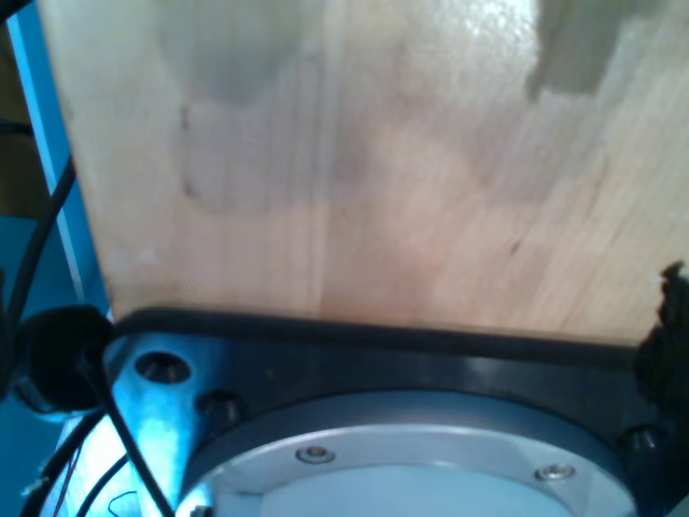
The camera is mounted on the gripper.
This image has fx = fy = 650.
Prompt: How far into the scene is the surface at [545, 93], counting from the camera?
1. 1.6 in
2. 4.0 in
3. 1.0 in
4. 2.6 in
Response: 2

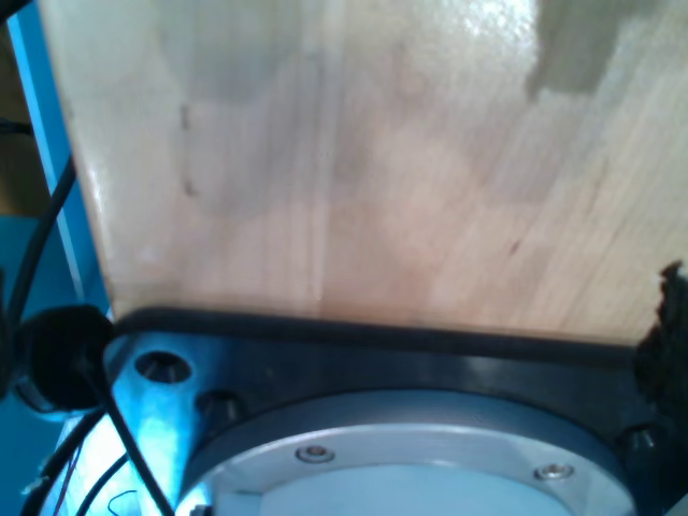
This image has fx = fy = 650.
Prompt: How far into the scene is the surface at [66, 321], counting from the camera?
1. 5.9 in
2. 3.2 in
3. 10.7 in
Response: 1

